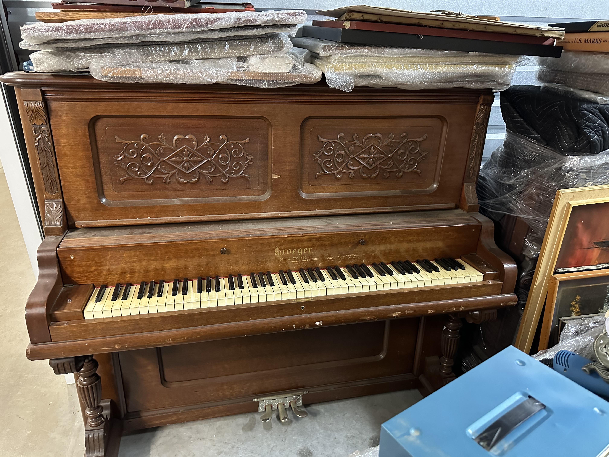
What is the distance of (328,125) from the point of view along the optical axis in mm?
1750

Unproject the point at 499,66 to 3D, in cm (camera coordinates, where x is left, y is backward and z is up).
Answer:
(-80, -174, 66)

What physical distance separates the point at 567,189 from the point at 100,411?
7.23 ft

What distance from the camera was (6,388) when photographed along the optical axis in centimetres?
240

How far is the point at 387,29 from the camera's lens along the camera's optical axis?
1.55m

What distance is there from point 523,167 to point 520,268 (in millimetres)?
481

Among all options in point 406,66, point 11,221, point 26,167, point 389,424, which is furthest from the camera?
point 11,221

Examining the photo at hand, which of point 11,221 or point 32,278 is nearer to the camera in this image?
point 32,278

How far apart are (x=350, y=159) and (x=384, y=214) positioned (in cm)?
30

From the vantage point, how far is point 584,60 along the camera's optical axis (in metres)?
1.93

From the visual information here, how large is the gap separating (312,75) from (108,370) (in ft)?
5.17

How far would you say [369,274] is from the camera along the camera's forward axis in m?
1.77

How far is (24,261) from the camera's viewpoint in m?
3.89

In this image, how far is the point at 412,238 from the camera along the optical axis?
1844 mm

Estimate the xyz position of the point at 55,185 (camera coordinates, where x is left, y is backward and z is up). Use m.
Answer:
(0.91, -1.56, 0.16)

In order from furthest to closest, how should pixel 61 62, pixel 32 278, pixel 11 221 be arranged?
1. pixel 11 221
2. pixel 32 278
3. pixel 61 62

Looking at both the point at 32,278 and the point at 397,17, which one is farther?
the point at 32,278

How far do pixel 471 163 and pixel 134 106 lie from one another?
1442 mm

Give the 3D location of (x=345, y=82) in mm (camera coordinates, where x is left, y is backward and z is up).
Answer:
(-154, -1593, 546)

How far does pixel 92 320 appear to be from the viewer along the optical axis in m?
1.45

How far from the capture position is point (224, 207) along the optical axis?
5.73ft

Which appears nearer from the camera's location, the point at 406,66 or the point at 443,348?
the point at 406,66

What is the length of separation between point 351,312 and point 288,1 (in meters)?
1.57
